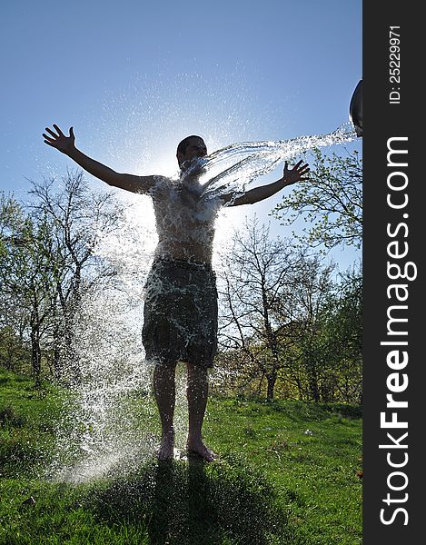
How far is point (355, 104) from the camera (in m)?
2.795
